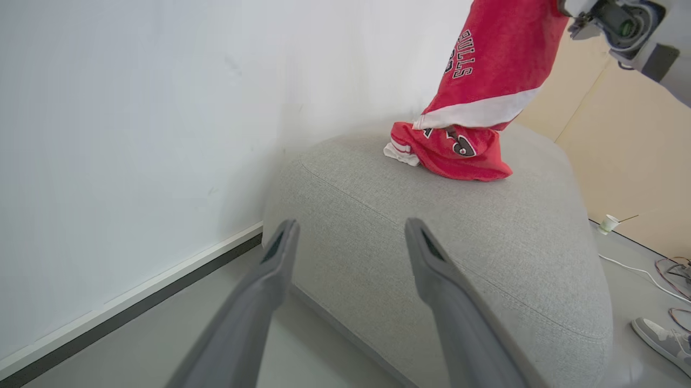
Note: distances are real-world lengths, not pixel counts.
How far is pixel (141, 210) away from pixel (567, 68)? A rough figure will do.
~167 cm
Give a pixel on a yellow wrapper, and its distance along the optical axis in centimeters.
not in the image
Quick one: depth of pixel (499, 16)? A rough figure will do.
~32 cm
